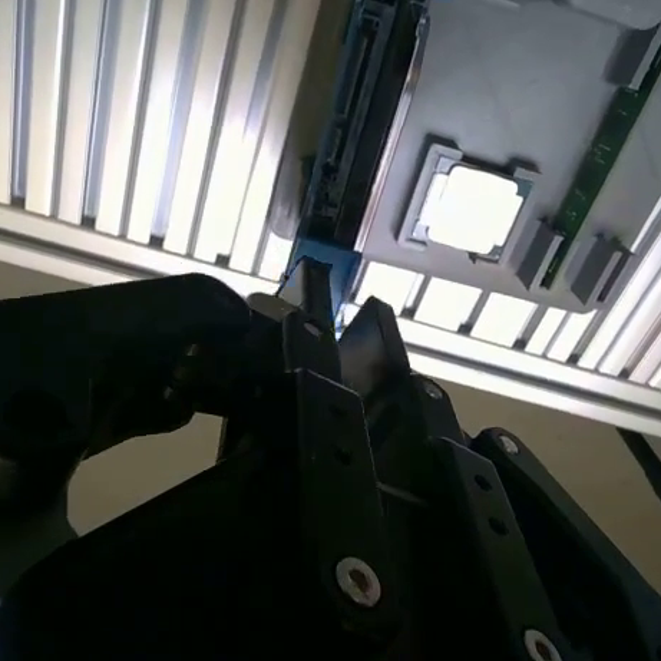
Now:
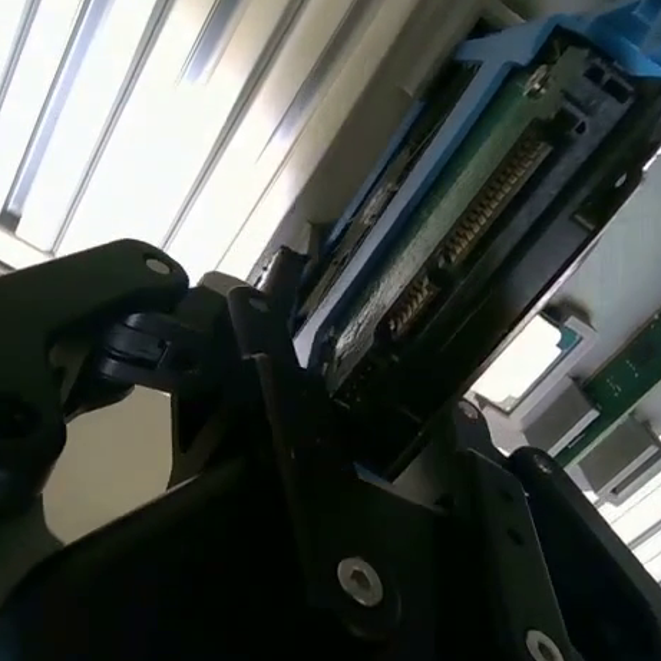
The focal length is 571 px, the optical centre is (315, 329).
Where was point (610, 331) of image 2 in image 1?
[554, 171]
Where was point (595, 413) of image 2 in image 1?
[560, 238]
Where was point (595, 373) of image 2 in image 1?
[559, 209]
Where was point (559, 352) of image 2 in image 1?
[521, 199]
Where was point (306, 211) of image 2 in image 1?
[293, 153]
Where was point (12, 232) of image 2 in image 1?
[93, 232]
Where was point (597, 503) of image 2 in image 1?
[599, 320]
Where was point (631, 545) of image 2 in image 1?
[643, 350]
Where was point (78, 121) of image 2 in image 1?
[117, 134]
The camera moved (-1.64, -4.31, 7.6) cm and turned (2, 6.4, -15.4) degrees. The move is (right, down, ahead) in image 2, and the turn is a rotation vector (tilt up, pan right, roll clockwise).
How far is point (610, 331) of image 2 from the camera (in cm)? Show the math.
Same point in image 1: (554, 171)
Lens distortion: small
Corrected for the turn = (554, 171) rotated by (-2, -6.4, 15.4) degrees = (510, 255)
Disparity in x = 510 − 610 = -100 px
Pixels from centre = 510 − 315 = 195 px
Depth = (focal length × move right − pixels from centre × move ahead) ÷ disparity = (571 × (-1.64) − 195 × 7.6) ÷ (-100) = (-936.44 − 1482) ÷ (-100) = -2418.44 ÷ (-100) = 24.2 cm
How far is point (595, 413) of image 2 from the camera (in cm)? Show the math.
Same point in image 1: (560, 238)
Lens distortion: small
Corrected for the turn = (560, 238) rotated by (-2, -6.4, 15.4) degrees = (500, 318)
Disparity in x = 500 − 595 = -95 px
Pixels from centre = 500 − 315 = 185 px
Depth = (focal length × move right − pixels from centre × move ahead) ÷ disparity = (571 × (-1.64) − 185 × 7.6) ÷ (-95) = (-936.44 − 1406) ÷ (-95) = -2342.44 ÷ (-95) = 24.7 cm
